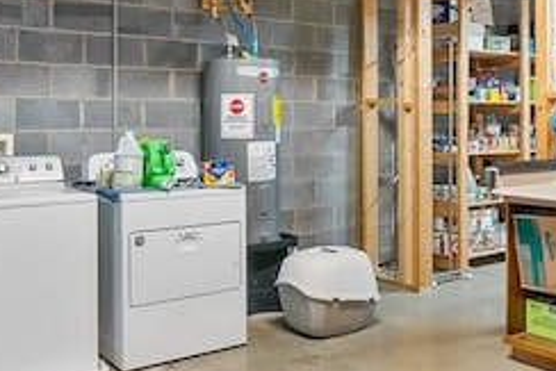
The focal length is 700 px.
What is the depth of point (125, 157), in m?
3.541
